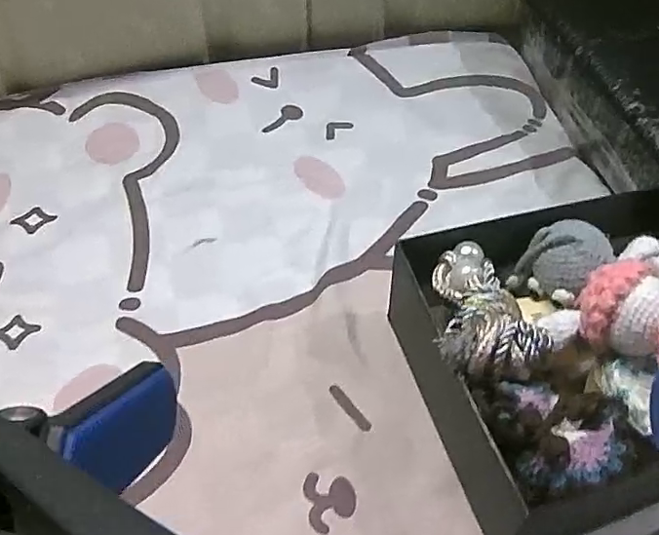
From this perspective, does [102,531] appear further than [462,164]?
No

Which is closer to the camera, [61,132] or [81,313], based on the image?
[81,313]

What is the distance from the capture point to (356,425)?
15.63 inches

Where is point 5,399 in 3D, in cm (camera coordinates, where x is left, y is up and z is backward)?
(19.6, -8.4, -39.7)

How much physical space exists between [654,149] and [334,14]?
0.315m

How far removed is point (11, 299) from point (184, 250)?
0.413 feet

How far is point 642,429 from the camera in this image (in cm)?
34.5

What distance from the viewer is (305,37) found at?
24.73 inches

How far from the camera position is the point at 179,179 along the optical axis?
1.713 feet

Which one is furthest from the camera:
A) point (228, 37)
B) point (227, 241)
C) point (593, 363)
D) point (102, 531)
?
point (228, 37)

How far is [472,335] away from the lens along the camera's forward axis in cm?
35.6

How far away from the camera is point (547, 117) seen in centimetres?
56.2

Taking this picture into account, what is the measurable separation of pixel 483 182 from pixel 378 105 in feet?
0.388

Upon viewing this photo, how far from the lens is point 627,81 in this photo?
19.08 inches

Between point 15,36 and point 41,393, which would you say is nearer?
point 41,393

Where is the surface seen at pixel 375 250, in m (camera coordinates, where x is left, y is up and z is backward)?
(-0.031, 0.011, -0.479)

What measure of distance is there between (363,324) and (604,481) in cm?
18.1

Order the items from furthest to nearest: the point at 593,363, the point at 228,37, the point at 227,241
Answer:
1. the point at 228,37
2. the point at 227,241
3. the point at 593,363

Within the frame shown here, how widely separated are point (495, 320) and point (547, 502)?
9.9cm

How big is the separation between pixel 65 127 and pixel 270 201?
0.654ft

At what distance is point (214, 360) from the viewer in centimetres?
42.1

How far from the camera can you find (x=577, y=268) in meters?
0.404

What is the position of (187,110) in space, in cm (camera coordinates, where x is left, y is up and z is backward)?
(11.9, 12.7, -57.3)
